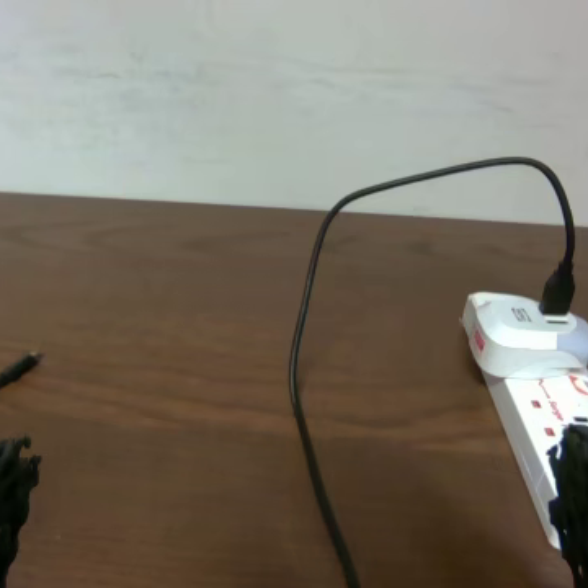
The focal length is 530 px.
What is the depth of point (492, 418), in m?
0.335
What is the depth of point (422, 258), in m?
0.516
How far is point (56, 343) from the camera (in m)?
0.392
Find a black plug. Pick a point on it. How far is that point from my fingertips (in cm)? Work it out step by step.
Where the fingertips would meet: at (276, 486), depth ≈ 9.5 cm
Black plug: at (556, 299), depth ≈ 34.6 cm
Ahead = object depth - fingertip depth = 34.6 - 9.5 = 25.1 cm
Right of the fingertips ≈ 18.3 cm
Down from the fingertips ≈ -3.0 cm
Straight-line distance = sqrt(ahead^2 + right^2 + down^2) = sqrt(25.1^2 + 18.3^2 + (-3.0)^2) = 31.2 cm
